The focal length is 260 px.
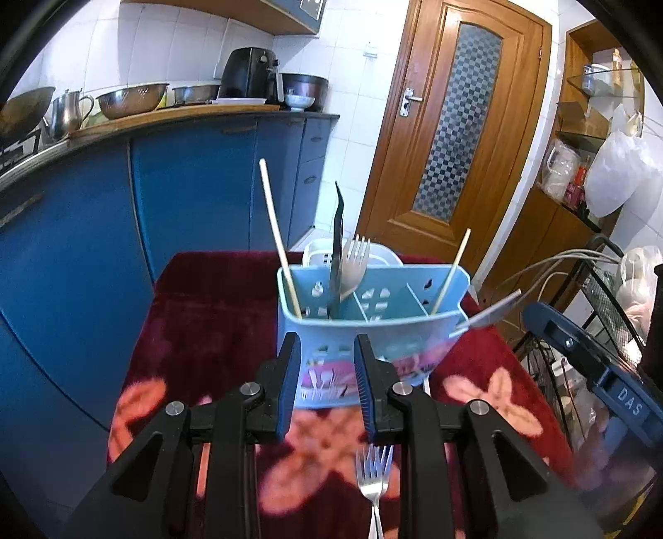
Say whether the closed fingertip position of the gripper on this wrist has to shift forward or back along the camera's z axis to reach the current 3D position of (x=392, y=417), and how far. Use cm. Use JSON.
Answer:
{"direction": "back", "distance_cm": 6.3}

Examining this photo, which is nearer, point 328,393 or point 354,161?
point 328,393

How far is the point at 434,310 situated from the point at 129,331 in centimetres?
66.4

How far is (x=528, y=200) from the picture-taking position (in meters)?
1.029

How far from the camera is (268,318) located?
1.099 ft

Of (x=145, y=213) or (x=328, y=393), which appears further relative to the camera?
(x=145, y=213)

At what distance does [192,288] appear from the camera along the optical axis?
34.9cm

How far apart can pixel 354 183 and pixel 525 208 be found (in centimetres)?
104.8

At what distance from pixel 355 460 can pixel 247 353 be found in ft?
0.564

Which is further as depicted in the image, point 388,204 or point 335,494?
point 388,204

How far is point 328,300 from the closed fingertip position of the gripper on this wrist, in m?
0.093

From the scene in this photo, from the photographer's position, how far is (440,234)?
1.498 meters

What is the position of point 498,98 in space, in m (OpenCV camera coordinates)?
(0.931, -0.988, 0.923)

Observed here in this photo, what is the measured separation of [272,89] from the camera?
2.824 feet

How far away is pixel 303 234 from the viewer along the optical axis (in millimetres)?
1616

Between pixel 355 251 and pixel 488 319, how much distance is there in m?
0.152

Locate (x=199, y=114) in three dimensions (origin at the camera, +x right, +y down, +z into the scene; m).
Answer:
(-0.306, -0.375, 0.445)

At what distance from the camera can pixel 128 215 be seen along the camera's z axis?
39.7 centimetres

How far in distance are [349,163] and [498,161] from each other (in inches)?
35.83

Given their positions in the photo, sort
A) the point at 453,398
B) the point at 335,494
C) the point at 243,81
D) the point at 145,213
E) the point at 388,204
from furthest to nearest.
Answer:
the point at 388,204 > the point at 243,81 > the point at 145,213 > the point at 453,398 > the point at 335,494

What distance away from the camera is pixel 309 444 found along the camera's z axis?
20.7 cm

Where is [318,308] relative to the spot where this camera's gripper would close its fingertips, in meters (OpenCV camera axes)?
(-0.012, -0.005, 0.104)

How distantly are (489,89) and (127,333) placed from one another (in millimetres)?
1881

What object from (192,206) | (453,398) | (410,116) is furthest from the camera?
(410,116)

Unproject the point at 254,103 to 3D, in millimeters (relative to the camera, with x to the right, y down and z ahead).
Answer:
(-249, -562, 662)

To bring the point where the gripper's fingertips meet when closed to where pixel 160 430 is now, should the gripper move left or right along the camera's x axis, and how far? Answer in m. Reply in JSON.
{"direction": "left", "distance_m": 0.050}

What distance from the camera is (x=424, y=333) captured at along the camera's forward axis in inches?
7.70
